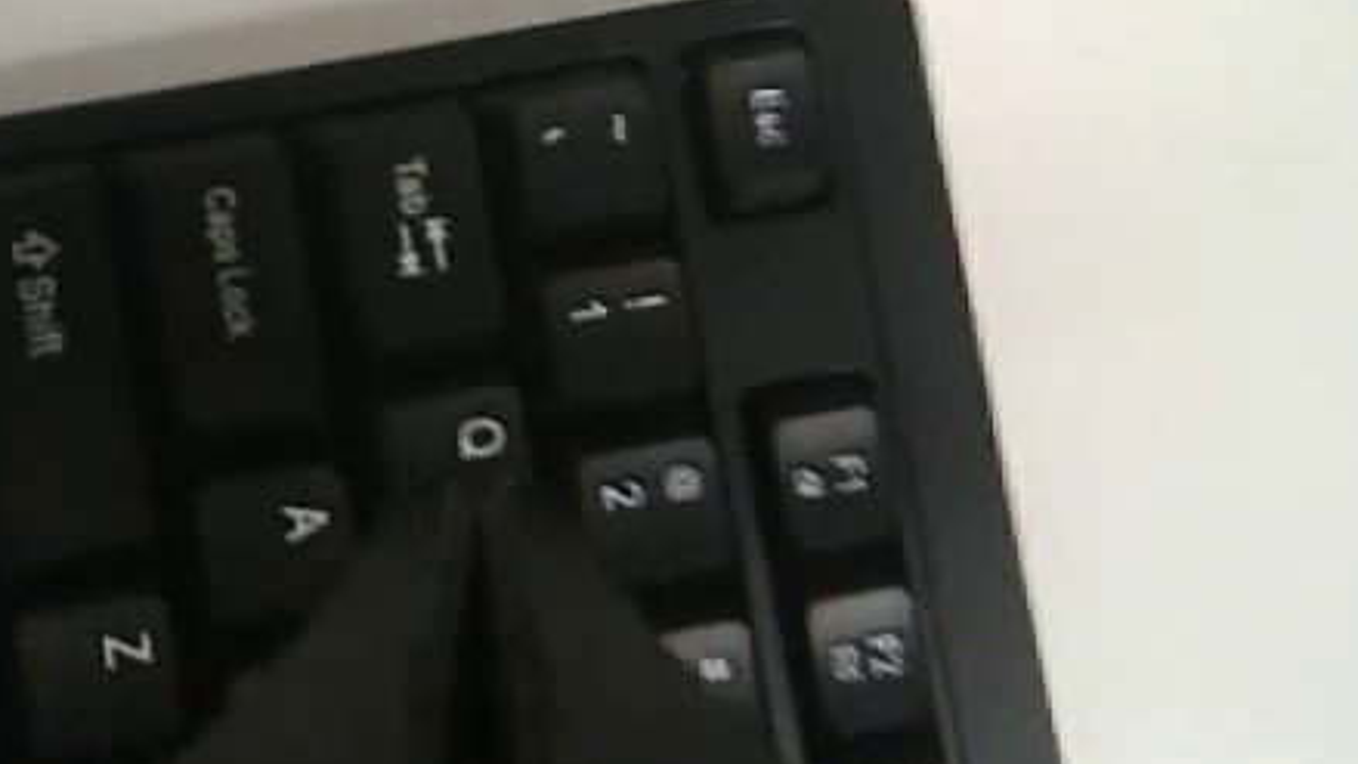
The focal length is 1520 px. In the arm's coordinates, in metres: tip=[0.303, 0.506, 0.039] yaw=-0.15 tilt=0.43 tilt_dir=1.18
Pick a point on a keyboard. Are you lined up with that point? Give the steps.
Keyboard: pixel (7, 422)
Spot straight below the gripper: (411, 578)
Gap right in the picture ≈ -0.041 m
Gap up in the picture ≈ 0.018 m
Picture right, in the arm's axes = (cos(yaw), sin(yaw)) = (cos(-0.15), sin(-0.15)) = (0.989, -0.149)
Picture up, in the arm's axes = (-sin(yaw), cos(yaw)) = (0.149, 0.989)
Move = gap right * picture right + gap up * picture up = -0.041 * (0.989, -0.149) + 0.018 * (0.149, 0.989) = (-0.038, 0.024) m
Goal = tip + move = (0.303, 0.506) + (-0.038, 0.024) = (0.265, 0.530) m
Length of the move = sqrt((-0.038)^2 + 0.024^2) = 0.045 m
Lined up (within 0.02 m)? 0.045 >= 0.02, so no
